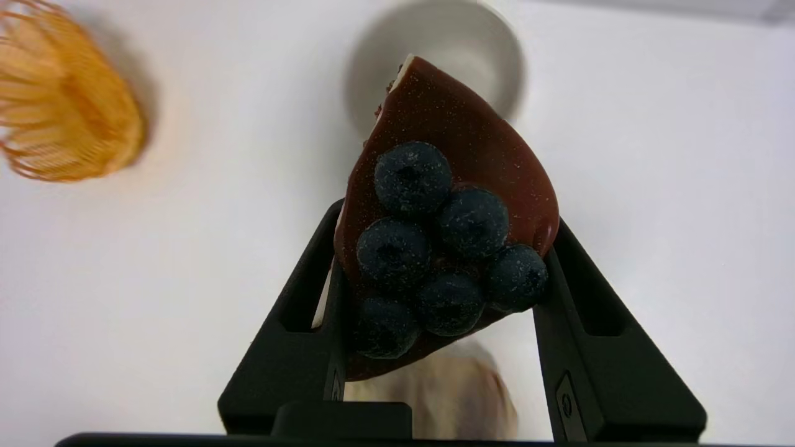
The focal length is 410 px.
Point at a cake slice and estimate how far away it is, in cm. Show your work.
Location: (440, 129)
Opposite edges: (343, 208), (540, 257)
Size in the image = √((540 - 343)² + (257 - 208)²) = 203 px
True size ≈ 5.4 cm
Distance from the camera = focal length × true size / size in the image = 410 × 5.4 / 203 = 10.9 cm
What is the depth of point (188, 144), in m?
0.363
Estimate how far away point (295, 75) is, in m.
0.358
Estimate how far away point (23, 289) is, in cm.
36.1
